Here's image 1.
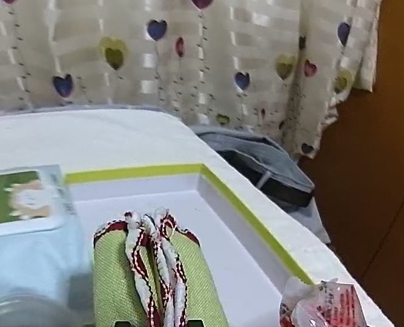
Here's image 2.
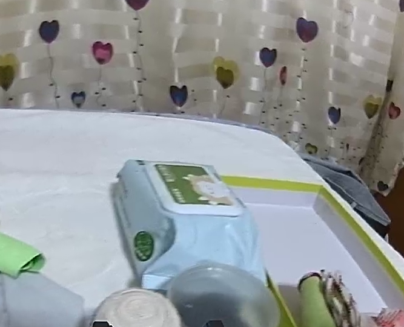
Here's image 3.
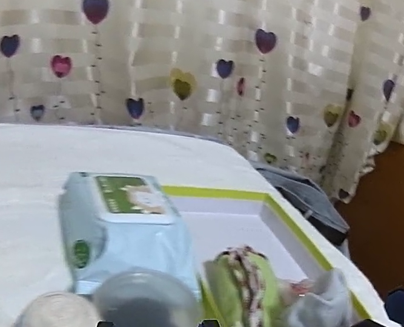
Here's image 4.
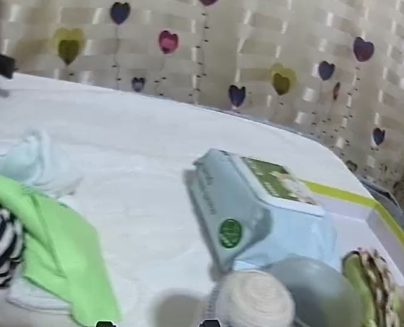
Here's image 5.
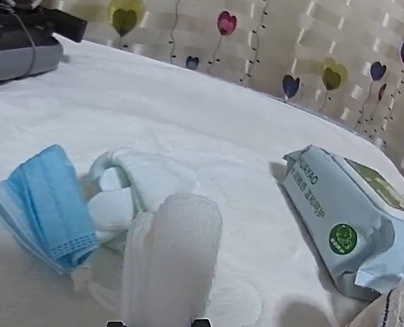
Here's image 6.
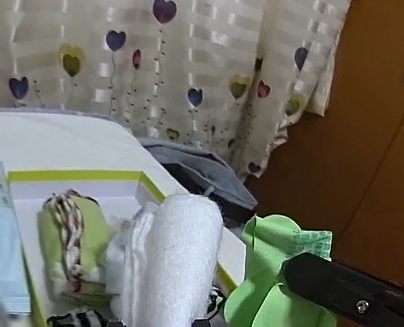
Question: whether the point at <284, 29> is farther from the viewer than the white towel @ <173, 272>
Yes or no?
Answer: yes

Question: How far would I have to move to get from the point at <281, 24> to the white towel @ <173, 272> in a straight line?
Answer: 95.3 centimetres

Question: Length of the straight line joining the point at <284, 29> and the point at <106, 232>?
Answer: 83.6 centimetres

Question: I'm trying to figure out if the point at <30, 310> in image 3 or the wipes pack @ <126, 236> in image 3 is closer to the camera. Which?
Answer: the point at <30, 310> in image 3

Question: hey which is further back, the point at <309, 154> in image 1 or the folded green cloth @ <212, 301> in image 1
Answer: the point at <309, 154> in image 1

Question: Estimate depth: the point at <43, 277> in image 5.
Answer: 17.6 centimetres

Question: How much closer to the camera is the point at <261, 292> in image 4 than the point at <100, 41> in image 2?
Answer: 53.4 centimetres

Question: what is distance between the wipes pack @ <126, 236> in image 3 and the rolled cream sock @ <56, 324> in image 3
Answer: 10.6 centimetres

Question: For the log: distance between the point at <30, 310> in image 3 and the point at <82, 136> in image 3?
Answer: 42.6 centimetres

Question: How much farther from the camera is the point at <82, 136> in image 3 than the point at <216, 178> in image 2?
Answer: 22.5 centimetres

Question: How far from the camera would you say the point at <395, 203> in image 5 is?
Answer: 26.3 centimetres

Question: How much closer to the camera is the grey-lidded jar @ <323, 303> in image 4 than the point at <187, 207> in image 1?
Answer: 17.1 centimetres

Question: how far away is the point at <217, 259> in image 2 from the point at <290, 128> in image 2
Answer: 80.2 centimetres

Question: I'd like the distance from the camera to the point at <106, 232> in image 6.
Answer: 29.2 centimetres

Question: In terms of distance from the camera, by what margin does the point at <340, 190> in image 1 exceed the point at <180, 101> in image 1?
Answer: 16.4 centimetres

